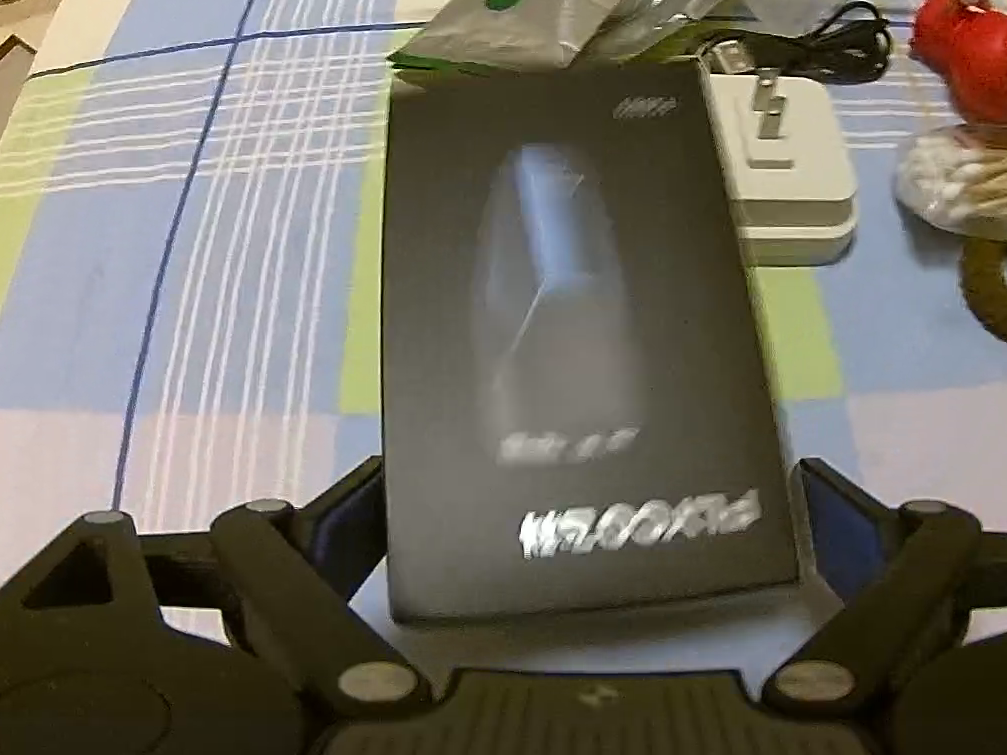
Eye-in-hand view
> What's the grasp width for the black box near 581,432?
For the black box near 581,432, the width is 0.075 meters.
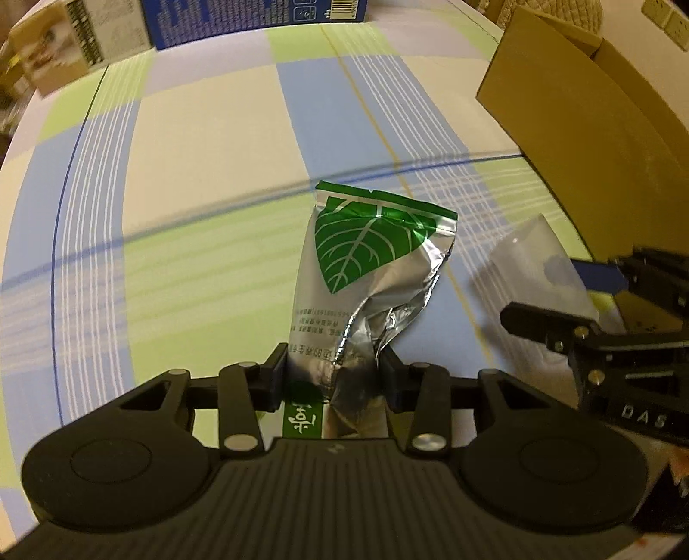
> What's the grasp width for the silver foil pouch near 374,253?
For the silver foil pouch near 374,253, the width is 0.053 meters.
